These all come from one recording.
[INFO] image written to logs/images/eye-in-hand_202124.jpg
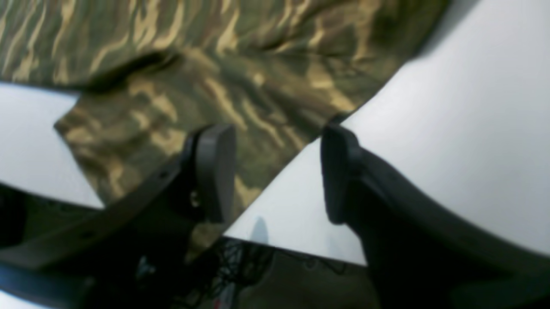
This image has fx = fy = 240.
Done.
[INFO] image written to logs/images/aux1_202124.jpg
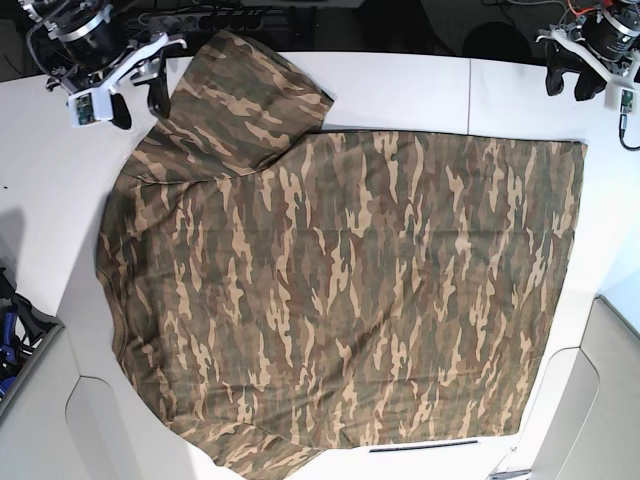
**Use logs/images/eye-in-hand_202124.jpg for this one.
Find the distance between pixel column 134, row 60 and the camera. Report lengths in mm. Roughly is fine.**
218

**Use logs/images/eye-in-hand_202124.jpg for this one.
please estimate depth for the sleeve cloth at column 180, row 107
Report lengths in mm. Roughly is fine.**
211

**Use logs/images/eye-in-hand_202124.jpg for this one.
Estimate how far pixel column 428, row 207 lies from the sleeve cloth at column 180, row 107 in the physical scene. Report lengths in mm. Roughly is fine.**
203

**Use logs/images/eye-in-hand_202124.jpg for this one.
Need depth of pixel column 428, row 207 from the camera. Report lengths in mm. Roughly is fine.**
62

